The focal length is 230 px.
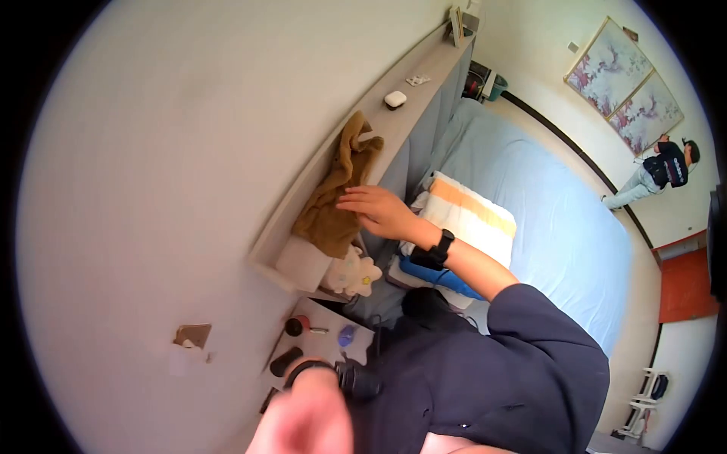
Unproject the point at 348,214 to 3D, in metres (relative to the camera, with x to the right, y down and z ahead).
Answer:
(-0.050, -0.062, 0.500)

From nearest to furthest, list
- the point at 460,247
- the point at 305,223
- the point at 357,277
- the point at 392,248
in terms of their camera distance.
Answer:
the point at 460,247 → the point at 305,223 → the point at 357,277 → the point at 392,248

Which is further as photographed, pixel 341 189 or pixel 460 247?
pixel 341 189

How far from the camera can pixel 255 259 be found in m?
0.40

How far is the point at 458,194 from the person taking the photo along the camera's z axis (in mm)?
785

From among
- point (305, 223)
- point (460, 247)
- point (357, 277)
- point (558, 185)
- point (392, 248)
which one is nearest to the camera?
point (460, 247)

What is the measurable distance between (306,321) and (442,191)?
2.331 ft

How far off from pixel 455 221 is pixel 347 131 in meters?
0.48

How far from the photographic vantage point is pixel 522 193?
1084 mm

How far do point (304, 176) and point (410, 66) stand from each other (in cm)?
59.6

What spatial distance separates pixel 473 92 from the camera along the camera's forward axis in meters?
1.24

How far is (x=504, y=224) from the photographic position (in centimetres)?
78.3

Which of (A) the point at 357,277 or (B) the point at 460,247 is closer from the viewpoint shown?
(B) the point at 460,247

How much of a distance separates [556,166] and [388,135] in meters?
1.44

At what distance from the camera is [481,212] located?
2.570 feet

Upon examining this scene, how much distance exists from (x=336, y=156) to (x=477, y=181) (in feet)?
2.83

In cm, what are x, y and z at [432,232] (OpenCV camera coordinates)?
(10.7, -1.8, 39.5)

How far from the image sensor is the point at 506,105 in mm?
1630

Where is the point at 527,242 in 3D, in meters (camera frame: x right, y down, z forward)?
(0.819, -0.003, 1.028)

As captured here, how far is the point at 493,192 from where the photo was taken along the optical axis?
3.511ft

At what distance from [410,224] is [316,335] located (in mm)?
671

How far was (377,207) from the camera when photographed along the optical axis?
39.8 centimetres
